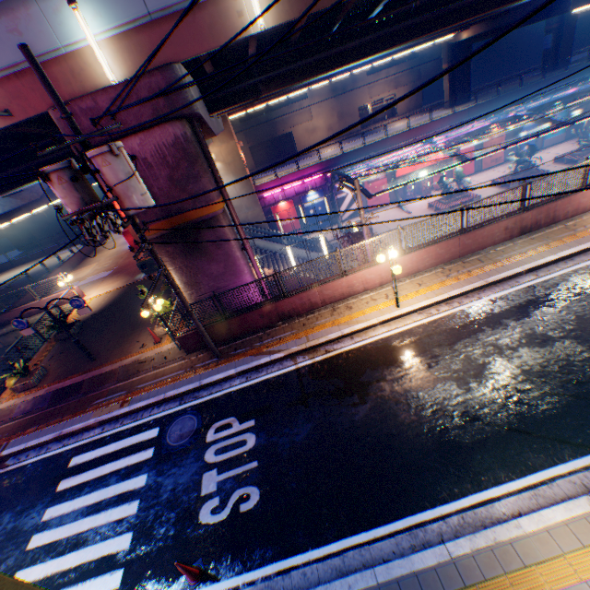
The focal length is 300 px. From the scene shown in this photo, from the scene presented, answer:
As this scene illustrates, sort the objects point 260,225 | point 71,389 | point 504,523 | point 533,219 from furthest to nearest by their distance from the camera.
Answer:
1. point 260,225
2. point 71,389
3. point 533,219
4. point 504,523

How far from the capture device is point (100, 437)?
34.2ft

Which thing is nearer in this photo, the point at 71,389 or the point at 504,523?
the point at 504,523

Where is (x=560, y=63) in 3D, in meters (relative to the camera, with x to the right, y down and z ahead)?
(34.67, -30.33, 38.59)

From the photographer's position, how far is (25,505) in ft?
29.7

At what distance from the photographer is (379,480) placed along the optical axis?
673 centimetres

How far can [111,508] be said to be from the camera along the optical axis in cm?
814

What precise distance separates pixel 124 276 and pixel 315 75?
1936 cm

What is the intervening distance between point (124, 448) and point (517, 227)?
16.7 metres

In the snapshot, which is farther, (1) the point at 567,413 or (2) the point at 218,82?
(2) the point at 218,82

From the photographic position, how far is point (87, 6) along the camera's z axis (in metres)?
8.49

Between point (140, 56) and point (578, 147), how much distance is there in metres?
39.0

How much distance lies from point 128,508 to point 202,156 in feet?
36.5

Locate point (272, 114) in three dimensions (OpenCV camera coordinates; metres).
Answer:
(-3.53, -28.18, 46.12)

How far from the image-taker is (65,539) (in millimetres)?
7809

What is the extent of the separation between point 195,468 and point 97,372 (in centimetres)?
771

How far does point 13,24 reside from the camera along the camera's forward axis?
8430 millimetres

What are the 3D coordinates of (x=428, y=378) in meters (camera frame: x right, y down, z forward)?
(3.82, 2.39, 8.45)

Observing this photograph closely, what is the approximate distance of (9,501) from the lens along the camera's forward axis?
938 centimetres

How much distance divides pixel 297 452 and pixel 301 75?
48.6 feet

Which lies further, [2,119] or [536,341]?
[2,119]

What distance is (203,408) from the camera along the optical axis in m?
10.1

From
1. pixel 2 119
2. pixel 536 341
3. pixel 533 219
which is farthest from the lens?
pixel 533 219
